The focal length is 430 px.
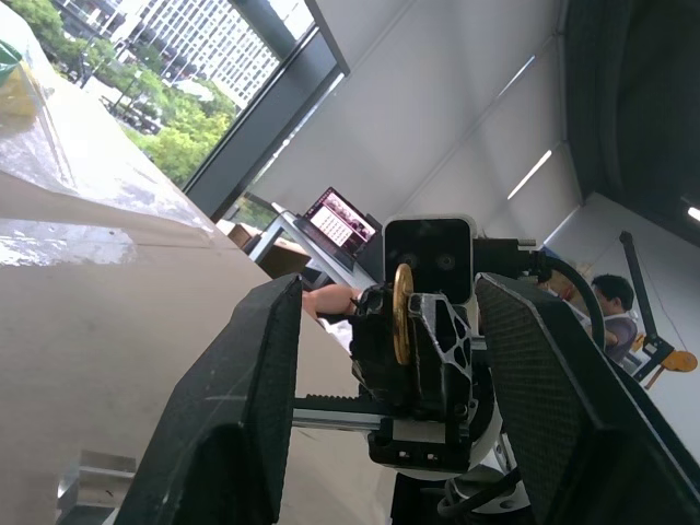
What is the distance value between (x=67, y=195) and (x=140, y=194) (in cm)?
14.9

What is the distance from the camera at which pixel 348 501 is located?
0.37 meters

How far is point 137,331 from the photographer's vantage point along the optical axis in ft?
1.15

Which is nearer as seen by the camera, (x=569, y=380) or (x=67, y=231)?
(x=569, y=380)

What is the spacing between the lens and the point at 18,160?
1.348 ft

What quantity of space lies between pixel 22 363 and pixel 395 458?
0.23m

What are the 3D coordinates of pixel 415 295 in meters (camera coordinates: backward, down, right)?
(-0.115, 0.009, 0.017)

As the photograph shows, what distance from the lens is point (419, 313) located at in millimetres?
112

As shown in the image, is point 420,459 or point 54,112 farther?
point 54,112

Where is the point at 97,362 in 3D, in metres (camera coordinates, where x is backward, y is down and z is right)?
(-0.290, 0.068, -0.172)

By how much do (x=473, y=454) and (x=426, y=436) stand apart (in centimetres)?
2.9

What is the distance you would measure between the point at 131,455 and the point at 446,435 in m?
0.20

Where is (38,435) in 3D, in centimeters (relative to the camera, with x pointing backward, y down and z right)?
(-21.6, 8.8, -15.9)

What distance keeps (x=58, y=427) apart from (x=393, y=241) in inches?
8.07

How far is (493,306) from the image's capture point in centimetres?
9.4

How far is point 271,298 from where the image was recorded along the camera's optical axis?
0.08m

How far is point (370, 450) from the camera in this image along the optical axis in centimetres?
14.6

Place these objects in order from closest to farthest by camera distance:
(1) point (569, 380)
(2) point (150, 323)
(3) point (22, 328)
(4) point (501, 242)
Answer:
(1) point (569, 380) < (4) point (501, 242) < (3) point (22, 328) < (2) point (150, 323)

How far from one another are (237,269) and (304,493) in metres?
0.41

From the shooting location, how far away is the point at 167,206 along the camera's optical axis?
655 millimetres

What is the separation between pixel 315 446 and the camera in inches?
15.82

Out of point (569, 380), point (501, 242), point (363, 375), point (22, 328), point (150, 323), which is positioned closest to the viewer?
point (569, 380)

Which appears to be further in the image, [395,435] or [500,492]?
[500,492]
